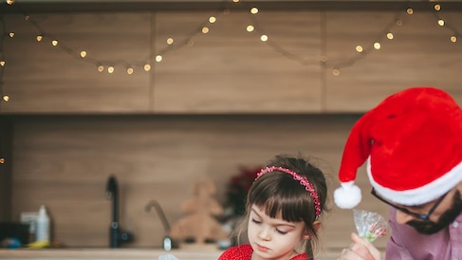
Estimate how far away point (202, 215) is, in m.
3.439
